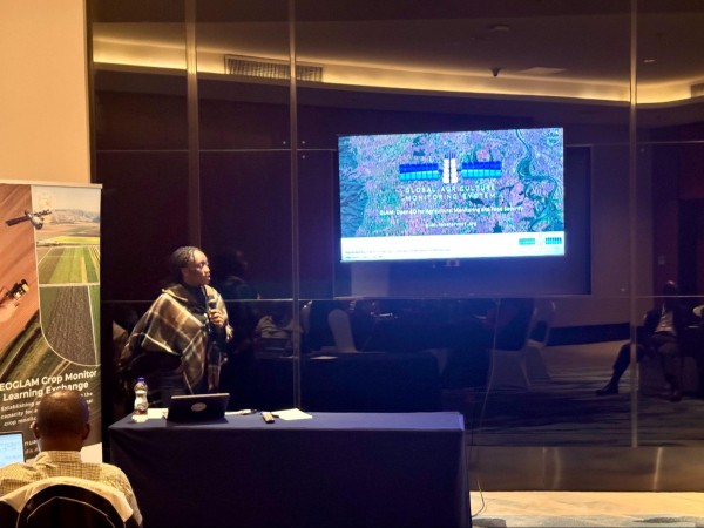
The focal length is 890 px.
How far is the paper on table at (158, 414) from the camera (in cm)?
432.0
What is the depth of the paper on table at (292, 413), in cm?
416.4
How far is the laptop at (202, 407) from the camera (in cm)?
407.8
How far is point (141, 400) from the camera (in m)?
4.277
